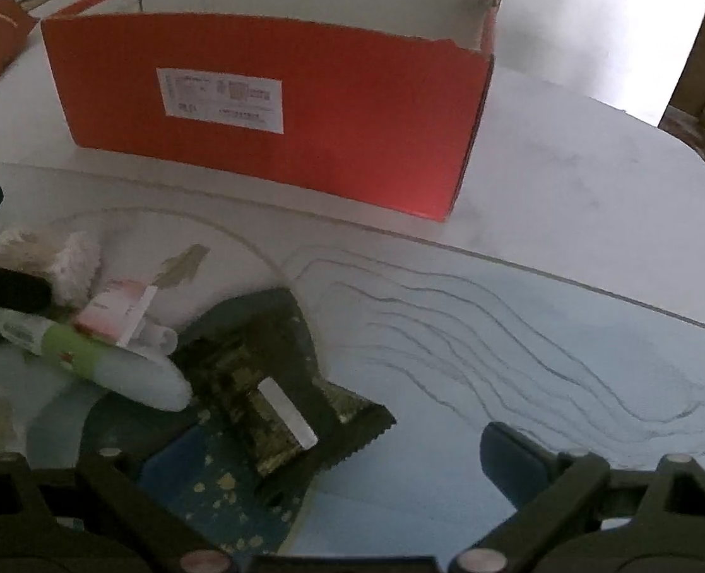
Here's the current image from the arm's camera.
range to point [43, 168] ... 11.4 inches
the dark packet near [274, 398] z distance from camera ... 6.3 inches
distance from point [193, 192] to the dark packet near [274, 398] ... 6.5 inches
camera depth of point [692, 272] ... 10.5 inches
